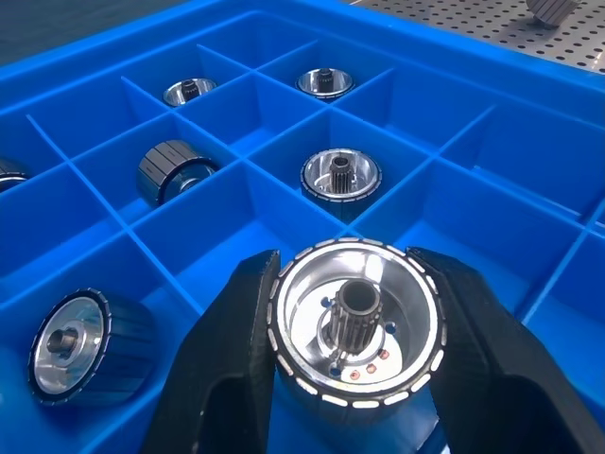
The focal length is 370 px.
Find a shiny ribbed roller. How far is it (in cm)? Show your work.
Position in the image: (354, 326)
Opposite edges: (356, 238), (356, 423)
Size in pixels = 423 - 238 = 185 px
Actual size ≈ 4.1 cm
Depth = focal length · actual size / size in pixels = 370 · 4.1 / 185 = 8.2 cm
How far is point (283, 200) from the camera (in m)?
0.152
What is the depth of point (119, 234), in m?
0.136
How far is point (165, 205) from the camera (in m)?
0.144
